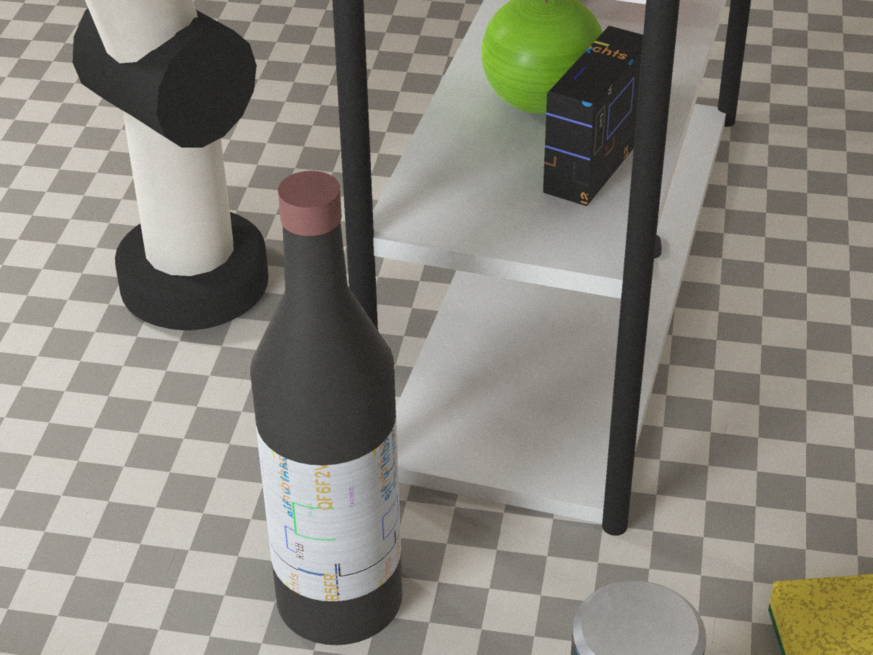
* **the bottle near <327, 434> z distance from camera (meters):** 0.839
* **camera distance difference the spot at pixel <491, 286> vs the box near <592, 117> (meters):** 0.276
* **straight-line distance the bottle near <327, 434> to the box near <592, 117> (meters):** 0.232
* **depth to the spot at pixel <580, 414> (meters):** 1.078
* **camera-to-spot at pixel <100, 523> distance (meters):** 1.026
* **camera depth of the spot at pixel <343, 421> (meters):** 0.836
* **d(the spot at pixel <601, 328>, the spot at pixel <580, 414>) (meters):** 0.089
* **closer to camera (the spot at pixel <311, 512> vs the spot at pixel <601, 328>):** spot at pixel <311, 512>
